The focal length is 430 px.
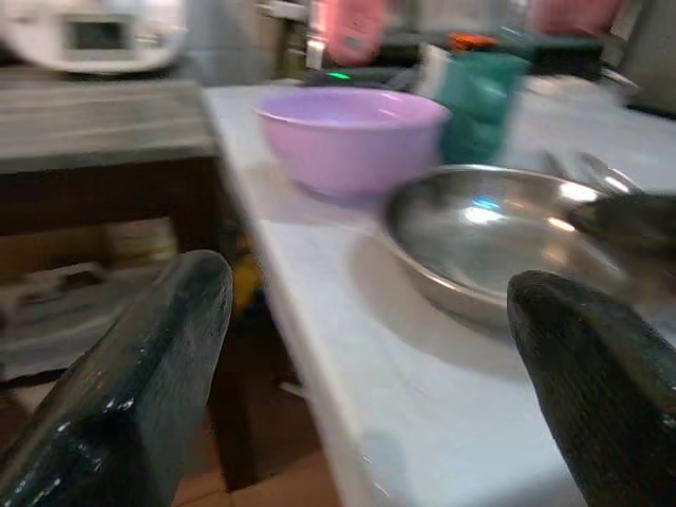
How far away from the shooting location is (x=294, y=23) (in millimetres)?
852

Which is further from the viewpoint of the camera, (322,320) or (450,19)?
(450,19)

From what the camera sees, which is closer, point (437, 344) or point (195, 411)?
point (195, 411)

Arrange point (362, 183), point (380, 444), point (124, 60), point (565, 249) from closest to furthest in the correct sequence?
point (380, 444) → point (565, 249) → point (362, 183) → point (124, 60)

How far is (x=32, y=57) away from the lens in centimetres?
68.6

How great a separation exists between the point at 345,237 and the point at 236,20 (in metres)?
0.928

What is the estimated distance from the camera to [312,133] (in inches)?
10.96

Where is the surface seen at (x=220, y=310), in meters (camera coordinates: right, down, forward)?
(-0.026, 0.012, 0.092)

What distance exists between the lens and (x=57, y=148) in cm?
42.6

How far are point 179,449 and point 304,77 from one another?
674mm

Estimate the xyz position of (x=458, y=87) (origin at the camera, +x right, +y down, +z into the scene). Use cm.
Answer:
(9.1, -12.9, 33.3)

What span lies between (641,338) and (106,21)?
0.880 metres

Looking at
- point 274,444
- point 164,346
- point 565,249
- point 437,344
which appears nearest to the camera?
point 164,346

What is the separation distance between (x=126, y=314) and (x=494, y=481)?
127mm

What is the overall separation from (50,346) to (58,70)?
1.644ft

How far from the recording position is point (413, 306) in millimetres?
219

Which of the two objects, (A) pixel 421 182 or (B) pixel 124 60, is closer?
(A) pixel 421 182

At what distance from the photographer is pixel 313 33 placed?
0.744m

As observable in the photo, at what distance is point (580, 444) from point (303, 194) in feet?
0.947

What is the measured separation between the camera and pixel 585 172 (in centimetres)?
36.0

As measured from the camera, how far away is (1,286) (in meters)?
0.898

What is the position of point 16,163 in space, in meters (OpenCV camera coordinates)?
(-0.310, -0.085, 0.406)

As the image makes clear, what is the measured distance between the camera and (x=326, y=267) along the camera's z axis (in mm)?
252
